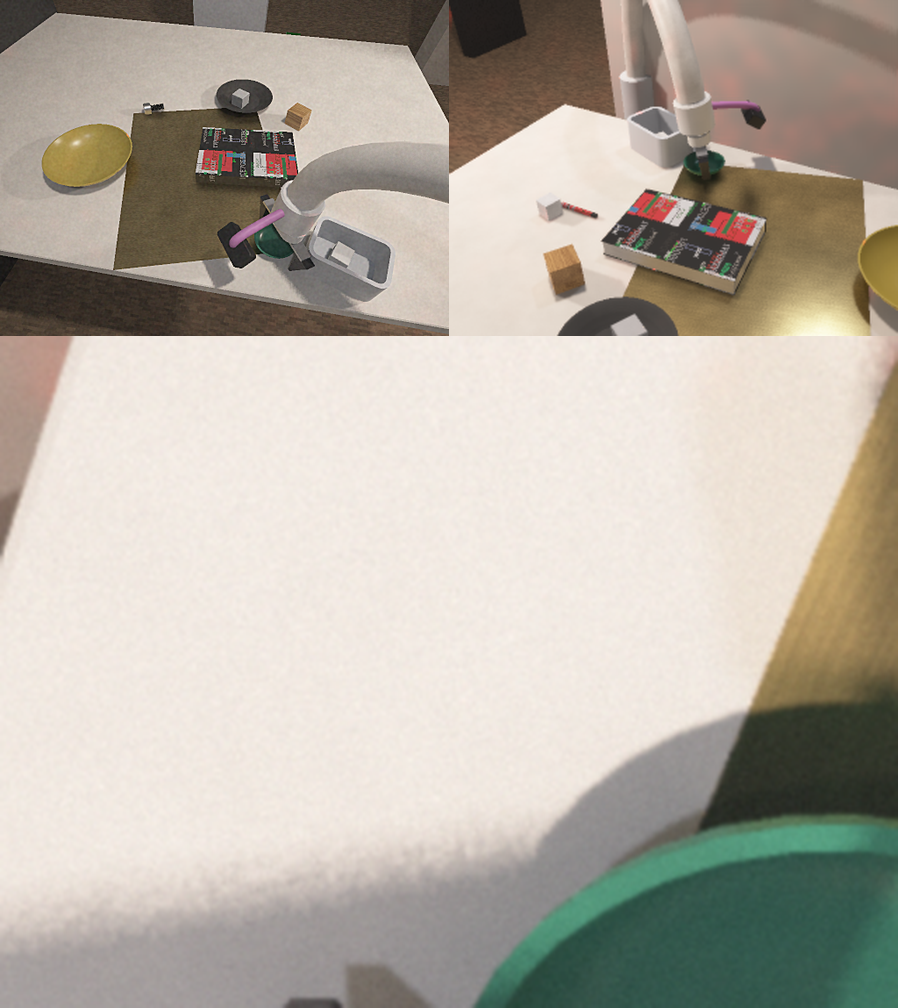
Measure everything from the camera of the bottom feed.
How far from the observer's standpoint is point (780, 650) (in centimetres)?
9.5

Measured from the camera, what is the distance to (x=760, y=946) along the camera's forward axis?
10.6 cm

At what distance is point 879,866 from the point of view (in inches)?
3.78

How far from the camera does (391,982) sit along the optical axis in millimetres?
126
